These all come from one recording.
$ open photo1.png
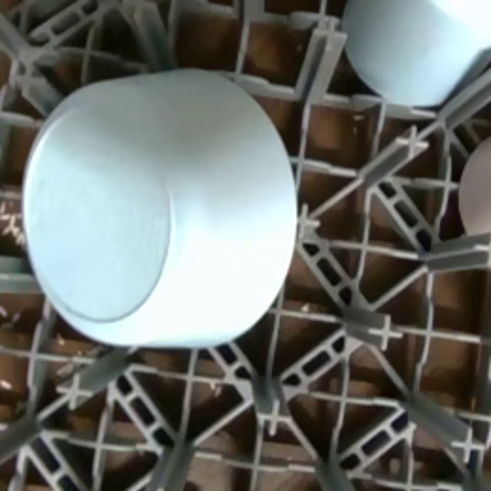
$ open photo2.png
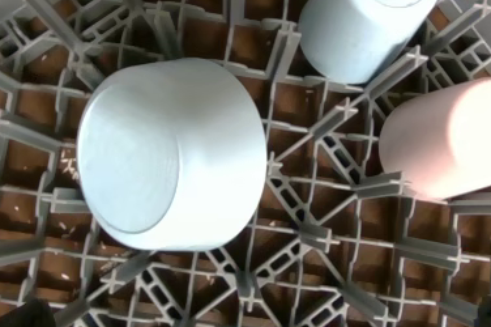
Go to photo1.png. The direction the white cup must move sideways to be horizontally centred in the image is right.
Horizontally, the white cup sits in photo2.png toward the left.
